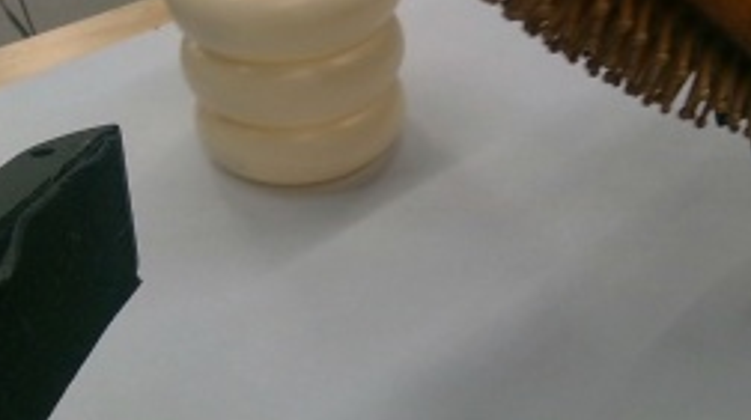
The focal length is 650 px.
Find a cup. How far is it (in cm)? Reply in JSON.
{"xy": [287, 49], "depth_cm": 25.4}
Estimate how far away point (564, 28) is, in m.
0.156
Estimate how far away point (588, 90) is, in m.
0.358
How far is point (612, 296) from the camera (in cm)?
24.3
